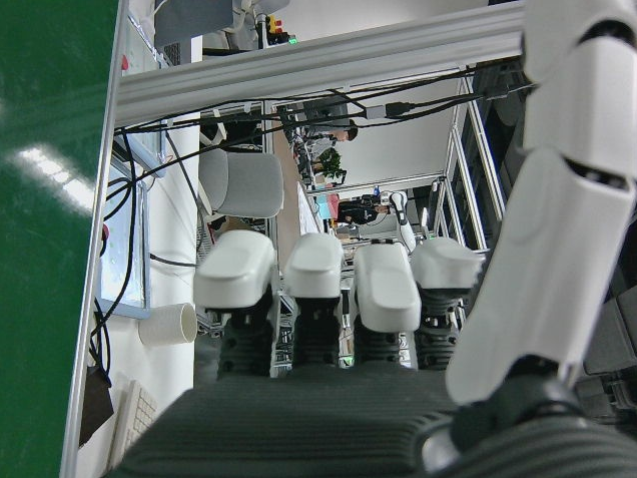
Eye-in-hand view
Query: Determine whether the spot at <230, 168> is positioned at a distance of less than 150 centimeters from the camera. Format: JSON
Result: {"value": false}
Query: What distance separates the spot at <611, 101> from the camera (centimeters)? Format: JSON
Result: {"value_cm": 8.9}
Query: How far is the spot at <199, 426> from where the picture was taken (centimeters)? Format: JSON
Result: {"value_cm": 10.8}
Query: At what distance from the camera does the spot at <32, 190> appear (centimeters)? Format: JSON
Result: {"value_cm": 31.1}
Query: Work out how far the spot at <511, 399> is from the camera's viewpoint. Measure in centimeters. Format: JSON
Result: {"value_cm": 9.4}
